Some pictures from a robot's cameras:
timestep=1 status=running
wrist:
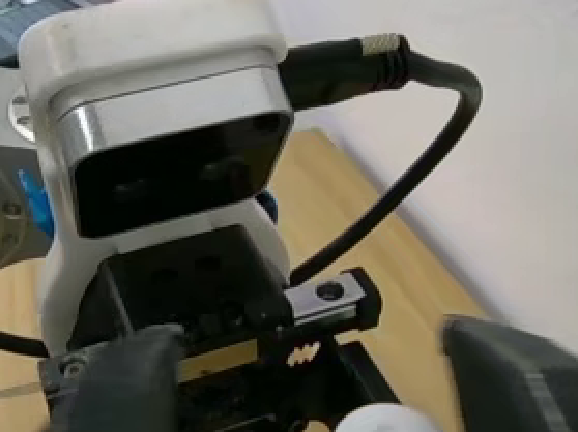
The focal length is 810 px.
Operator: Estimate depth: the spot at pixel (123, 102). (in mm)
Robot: 139 millimeters
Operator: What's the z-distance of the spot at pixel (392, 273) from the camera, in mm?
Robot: 522 millimeters
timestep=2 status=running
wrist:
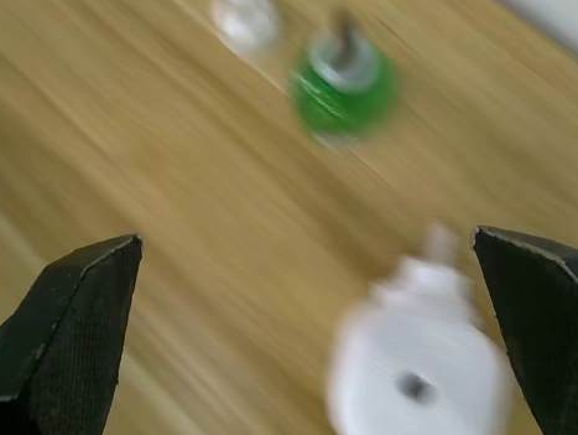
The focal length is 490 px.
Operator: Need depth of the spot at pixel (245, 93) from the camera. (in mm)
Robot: 225 millimeters
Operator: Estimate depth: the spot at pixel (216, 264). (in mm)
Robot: 215 millimeters
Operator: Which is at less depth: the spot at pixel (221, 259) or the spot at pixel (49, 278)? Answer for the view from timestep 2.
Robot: the spot at pixel (49, 278)
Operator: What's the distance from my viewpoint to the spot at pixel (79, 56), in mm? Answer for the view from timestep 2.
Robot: 240 millimeters
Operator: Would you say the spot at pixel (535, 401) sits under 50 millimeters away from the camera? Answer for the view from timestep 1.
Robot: no
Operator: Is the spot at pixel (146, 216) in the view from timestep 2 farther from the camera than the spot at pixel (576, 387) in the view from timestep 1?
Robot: yes
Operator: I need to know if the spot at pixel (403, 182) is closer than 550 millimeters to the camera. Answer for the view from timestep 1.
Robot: yes
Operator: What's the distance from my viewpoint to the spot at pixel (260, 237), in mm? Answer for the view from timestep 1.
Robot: 192 millimeters
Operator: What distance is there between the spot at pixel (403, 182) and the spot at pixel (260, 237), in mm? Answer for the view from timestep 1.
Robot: 66 millimeters
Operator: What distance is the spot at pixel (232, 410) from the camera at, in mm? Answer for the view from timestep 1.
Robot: 187 millimeters
